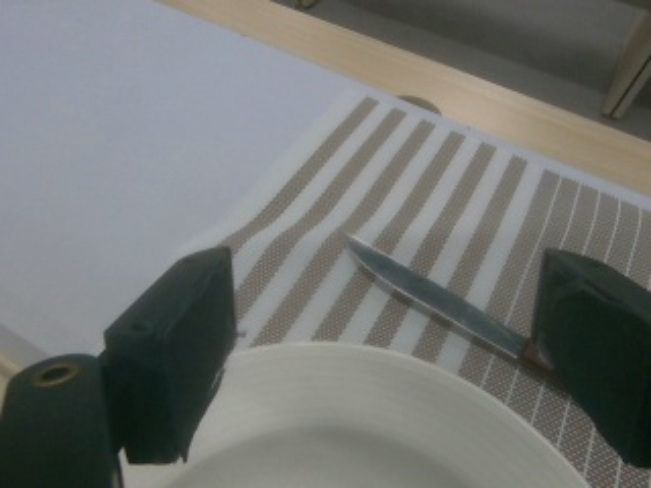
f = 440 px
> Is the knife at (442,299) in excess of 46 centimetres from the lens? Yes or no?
no
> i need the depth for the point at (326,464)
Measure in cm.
16.8 centimetres
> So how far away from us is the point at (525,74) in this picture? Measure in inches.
62.6 inches
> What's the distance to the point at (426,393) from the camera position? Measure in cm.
16.7 centimetres
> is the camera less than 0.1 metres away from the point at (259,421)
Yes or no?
no
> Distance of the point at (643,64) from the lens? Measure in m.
1.345 metres
